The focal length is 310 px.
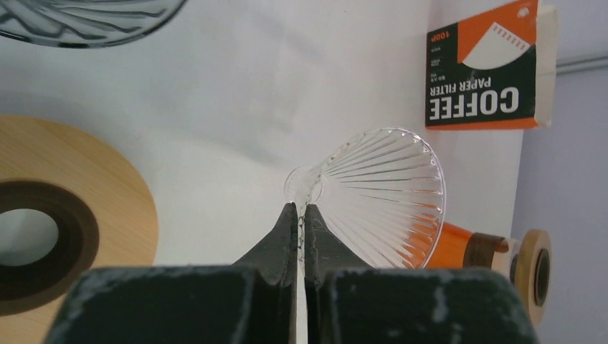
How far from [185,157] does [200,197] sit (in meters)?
0.03

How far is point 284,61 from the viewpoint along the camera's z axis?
0.867 ft

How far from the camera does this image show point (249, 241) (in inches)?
9.84

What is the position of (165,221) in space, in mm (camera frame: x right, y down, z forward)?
(-93, 33, 205)

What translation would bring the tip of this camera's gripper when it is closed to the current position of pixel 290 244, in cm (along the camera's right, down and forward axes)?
(-0.3, 0.4, -5.6)

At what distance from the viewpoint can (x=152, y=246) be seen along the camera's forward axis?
0.581ft

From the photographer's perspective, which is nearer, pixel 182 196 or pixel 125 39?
pixel 125 39

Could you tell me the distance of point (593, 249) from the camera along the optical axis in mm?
649

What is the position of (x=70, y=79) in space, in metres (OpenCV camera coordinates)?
(-0.130, -0.052, 0.168)

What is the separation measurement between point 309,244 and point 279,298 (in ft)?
0.16

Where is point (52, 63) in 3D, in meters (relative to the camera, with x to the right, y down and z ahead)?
(-0.135, -0.059, 0.163)

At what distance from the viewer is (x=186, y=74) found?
0.690 ft

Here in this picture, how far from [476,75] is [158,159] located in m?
0.36

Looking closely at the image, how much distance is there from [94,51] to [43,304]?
0.14 m

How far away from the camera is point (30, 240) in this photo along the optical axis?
0.16 m

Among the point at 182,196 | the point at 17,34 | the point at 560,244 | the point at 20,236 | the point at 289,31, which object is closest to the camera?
the point at 17,34

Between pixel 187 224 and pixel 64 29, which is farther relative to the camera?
pixel 187 224

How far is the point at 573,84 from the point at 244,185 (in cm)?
88.5

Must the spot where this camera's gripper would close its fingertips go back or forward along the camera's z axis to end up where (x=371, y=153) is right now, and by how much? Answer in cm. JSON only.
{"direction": "forward", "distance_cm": 2.8}

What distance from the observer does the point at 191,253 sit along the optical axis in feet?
0.71

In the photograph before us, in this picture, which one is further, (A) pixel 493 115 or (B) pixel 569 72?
(B) pixel 569 72

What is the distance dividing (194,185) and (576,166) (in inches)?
33.49

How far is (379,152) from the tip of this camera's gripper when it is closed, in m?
0.06

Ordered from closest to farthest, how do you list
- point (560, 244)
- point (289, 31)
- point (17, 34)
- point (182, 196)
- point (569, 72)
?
point (17, 34) < point (182, 196) < point (289, 31) < point (560, 244) < point (569, 72)

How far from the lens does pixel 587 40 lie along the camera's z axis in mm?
674

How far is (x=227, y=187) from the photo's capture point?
235mm

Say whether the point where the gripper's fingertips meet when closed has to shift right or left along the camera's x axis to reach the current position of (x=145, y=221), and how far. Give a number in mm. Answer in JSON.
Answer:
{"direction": "left", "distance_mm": 90}
